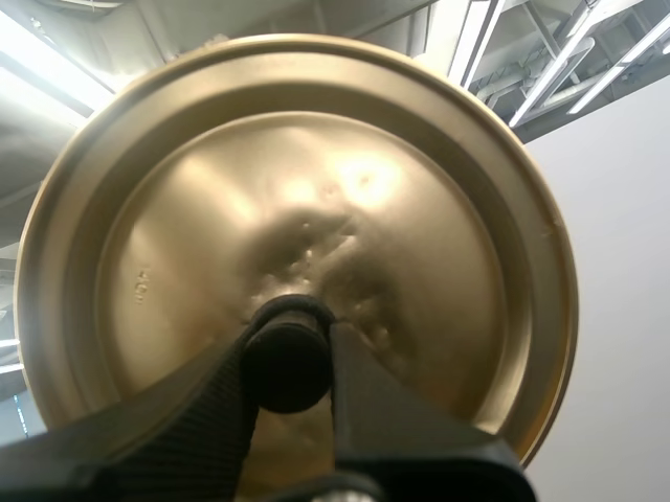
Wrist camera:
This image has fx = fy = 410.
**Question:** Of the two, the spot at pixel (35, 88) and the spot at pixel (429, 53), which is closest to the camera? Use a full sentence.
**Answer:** Between the spot at pixel (35, 88) and the spot at pixel (429, 53), the one more in the foreground is the spot at pixel (35, 88).

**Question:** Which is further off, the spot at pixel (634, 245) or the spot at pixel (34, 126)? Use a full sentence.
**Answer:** In this photo, of the spot at pixel (634, 245) and the spot at pixel (34, 126), the more distant one is the spot at pixel (34, 126).

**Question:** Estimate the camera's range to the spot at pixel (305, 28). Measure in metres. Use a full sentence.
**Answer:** The spot at pixel (305, 28) sits 2.04 meters from the camera.

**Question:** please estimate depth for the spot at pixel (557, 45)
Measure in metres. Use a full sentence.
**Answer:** The spot at pixel (557, 45) has a depth from the camera of 4.08 meters.

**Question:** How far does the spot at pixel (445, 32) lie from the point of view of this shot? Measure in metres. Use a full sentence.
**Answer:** From the lens, the spot at pixel (445, 32) is about 2.57 meters away.

